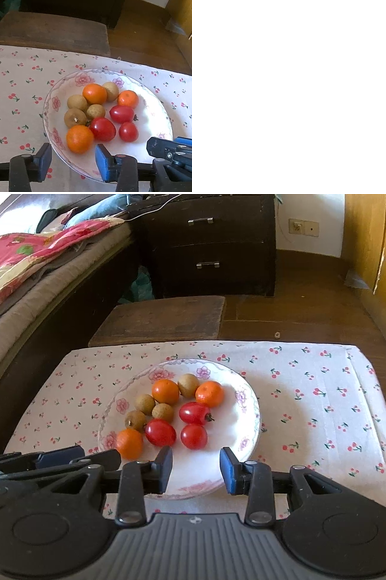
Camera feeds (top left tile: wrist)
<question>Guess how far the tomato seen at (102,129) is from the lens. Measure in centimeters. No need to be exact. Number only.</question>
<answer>22</answer>
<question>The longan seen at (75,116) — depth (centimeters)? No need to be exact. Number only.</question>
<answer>22</answer>
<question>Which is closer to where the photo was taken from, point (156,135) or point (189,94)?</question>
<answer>point (156,135)</answer>
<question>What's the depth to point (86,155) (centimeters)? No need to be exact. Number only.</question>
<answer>21</answer>
